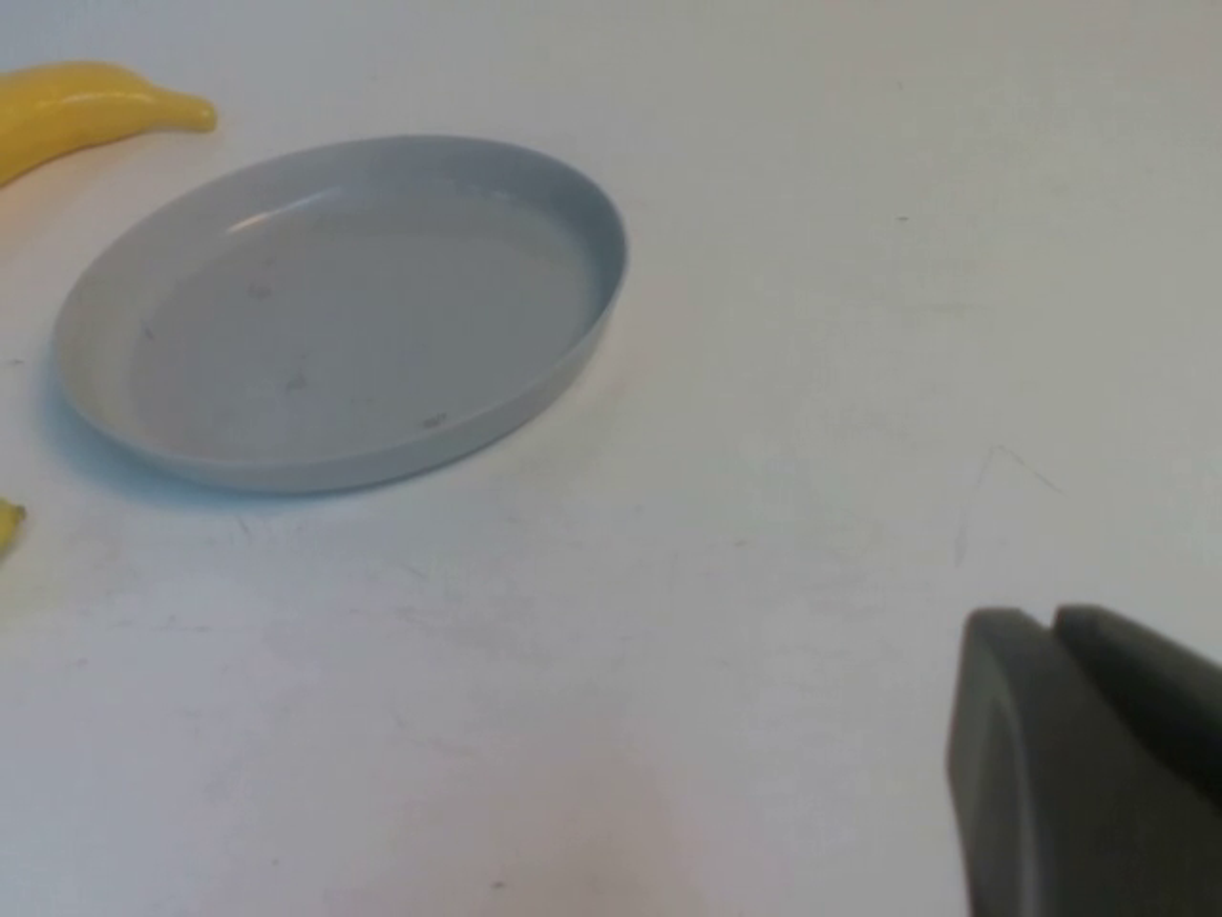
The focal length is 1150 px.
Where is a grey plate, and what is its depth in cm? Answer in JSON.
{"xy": [346, 308], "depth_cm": 39.6}
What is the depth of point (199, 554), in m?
0.32
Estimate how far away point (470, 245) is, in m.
0.42
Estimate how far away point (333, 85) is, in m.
0.54
